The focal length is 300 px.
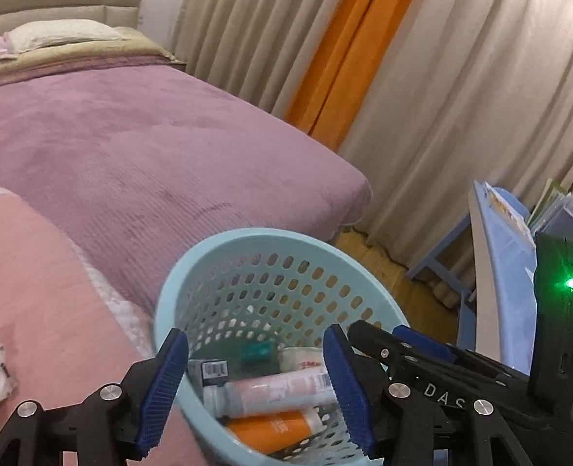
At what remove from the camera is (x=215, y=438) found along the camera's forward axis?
5.98 inches

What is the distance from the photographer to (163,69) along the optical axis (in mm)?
1430

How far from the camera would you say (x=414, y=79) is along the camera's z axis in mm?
1357

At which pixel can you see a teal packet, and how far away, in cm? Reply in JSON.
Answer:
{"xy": [257, 351], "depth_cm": 41.5}

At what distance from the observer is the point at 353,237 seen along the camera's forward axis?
1796 mm

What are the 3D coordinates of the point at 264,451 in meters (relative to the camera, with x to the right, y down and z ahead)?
(-0.020, 0.252, 0.281)

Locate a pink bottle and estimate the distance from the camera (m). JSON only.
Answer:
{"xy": [272, 387], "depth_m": 0.305}

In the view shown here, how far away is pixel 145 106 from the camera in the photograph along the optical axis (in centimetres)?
91.7

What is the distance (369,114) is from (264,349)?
4.930 feet

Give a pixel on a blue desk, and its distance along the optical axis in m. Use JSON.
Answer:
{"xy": [501, 247], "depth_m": 0.677}

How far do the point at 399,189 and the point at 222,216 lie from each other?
1.285 meters

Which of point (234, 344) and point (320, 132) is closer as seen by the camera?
point (234, 344)

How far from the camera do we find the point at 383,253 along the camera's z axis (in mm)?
1811

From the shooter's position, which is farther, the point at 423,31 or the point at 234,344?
the point at 423,31

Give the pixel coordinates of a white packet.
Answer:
(303, 358)

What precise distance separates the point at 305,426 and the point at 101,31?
6.231 ft

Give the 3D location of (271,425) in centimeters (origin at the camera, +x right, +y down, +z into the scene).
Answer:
(-1.3, 22.1, 29.5)

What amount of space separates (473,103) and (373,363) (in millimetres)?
1654

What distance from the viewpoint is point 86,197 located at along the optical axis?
19.32 inches

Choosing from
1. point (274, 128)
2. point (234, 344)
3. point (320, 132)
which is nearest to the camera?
point (234, 344)

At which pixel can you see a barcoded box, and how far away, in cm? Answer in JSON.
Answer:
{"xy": [214, 370], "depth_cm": 33.6}

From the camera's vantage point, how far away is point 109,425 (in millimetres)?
54

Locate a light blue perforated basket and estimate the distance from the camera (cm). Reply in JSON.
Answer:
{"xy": [208, 247], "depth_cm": 27.6}
